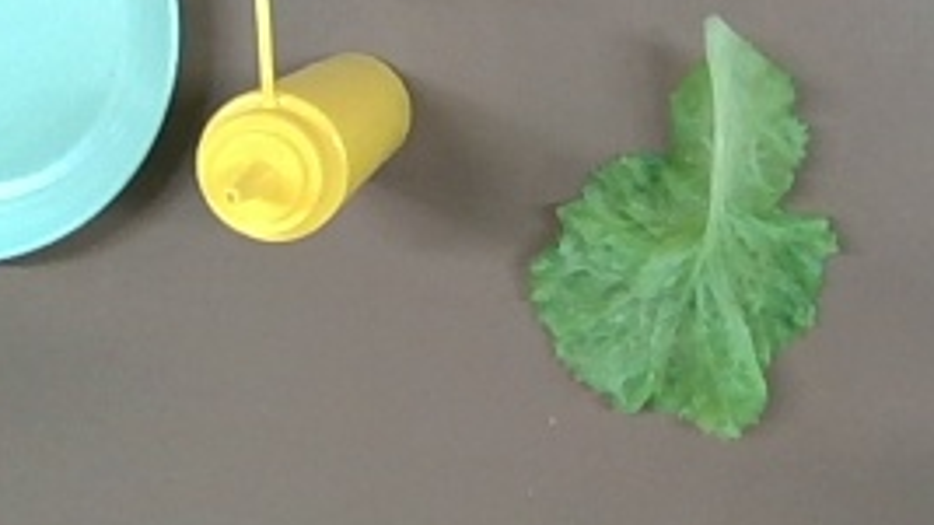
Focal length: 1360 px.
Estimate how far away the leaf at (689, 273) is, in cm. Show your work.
Actual size ≈ 14.1 cm
Endpoints: (598, 390), (807, 126)
Size in the image = √((807 - 598)² + (390 - 126)²) = 337 px
Depth = focal length × actual size / size in the image = 1360 × 14.1 / 337 = 56.9 cm
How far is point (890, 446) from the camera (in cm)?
57.8
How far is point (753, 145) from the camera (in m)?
0.53
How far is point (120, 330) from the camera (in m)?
0.58
